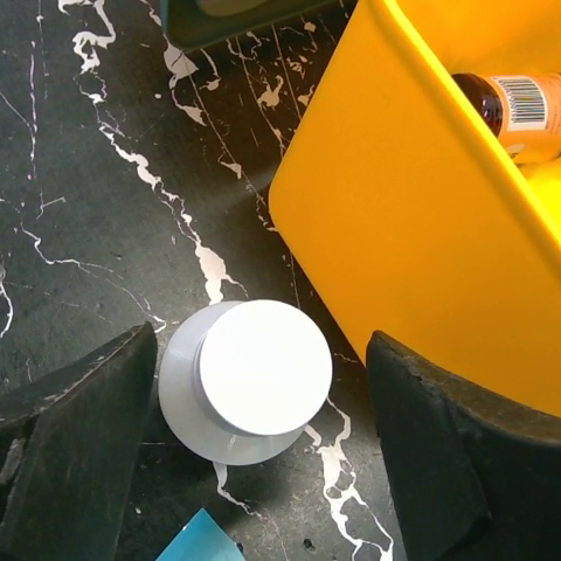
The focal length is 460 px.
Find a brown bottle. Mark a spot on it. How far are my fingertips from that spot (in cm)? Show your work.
Where the fingertips would meet: pixel (258, 342), depth: about 14.9 cm
Brown bottle: pixel (538, 116), depth: about 21.3 cm
Ahead = object depth - fingertip depth = 21.3 - 14.9 = 6.4 cm
Right of the fingertips: about 13.0 cm
Down from the fingertips: about -9.7 cm
Total distance = sqrt(ahead^2 + right^2 + down^2) = sqrt(6.4^2 + 13.0^2 + (-9.7)^2) = 17.4 cm
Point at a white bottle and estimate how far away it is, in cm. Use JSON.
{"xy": [244, 376], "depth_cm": 9.4}
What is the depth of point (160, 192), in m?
0.21
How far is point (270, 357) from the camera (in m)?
0.10
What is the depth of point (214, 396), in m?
0.09
